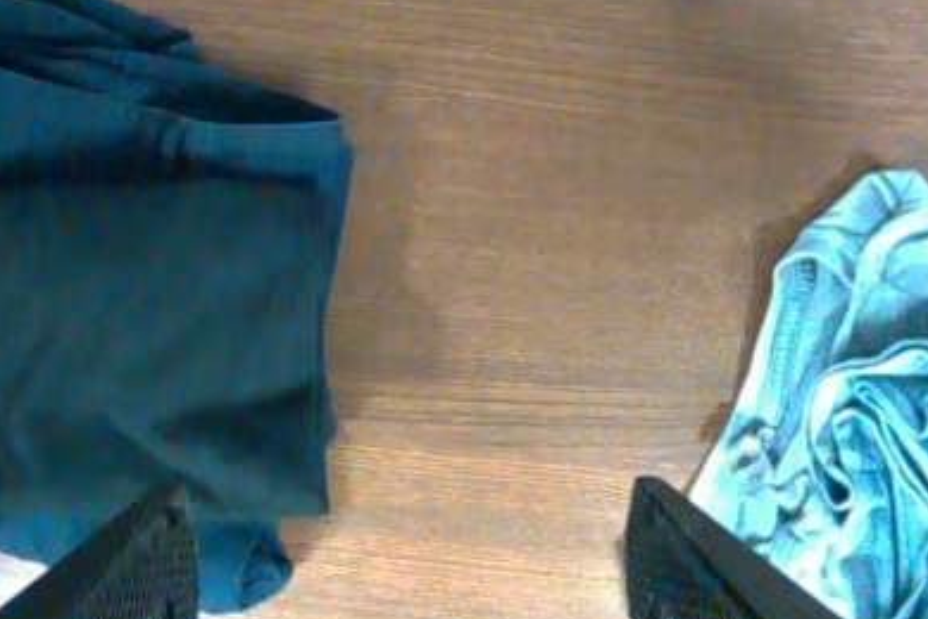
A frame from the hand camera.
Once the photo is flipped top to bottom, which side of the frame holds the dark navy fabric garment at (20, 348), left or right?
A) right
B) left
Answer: B
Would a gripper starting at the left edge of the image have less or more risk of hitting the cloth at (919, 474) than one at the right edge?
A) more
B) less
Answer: B
